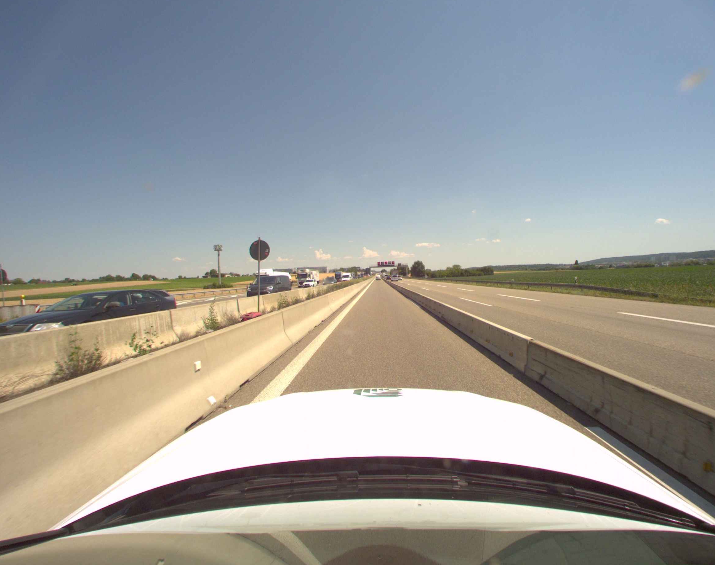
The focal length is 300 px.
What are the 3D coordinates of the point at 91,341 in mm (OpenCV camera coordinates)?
(-4684, 1027, 5577)

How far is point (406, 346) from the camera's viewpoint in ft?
21.3

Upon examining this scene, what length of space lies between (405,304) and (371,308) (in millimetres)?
2737

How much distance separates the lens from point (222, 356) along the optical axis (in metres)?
4.14

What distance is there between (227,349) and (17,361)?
10.1 feet

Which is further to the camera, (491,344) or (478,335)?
(478,335)

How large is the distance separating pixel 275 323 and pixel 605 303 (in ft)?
53.1

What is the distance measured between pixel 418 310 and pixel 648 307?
10073mm

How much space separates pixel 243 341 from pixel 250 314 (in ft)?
18.7

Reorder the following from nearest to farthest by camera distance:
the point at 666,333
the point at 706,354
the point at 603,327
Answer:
the point at 706,354 → the point at 666,333 → the point at 603,327

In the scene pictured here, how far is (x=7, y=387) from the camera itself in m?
4.14

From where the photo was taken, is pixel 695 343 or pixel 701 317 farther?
pixel 701 317

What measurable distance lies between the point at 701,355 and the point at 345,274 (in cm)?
6977

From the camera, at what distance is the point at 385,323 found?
9.69 m

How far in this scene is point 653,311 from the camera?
11.1m

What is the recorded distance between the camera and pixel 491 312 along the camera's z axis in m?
11.8

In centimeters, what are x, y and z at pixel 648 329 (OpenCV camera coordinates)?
(776, 124, 758)

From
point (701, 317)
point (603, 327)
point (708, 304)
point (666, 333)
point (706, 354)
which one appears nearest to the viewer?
point (706, 354)

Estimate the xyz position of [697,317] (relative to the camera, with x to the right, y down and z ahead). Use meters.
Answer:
(11.39, 1.15, 9.41)

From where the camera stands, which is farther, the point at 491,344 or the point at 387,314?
the point at 387,314

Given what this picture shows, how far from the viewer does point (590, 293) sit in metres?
20.3

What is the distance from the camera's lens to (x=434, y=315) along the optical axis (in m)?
11.2

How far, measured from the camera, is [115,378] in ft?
8.37
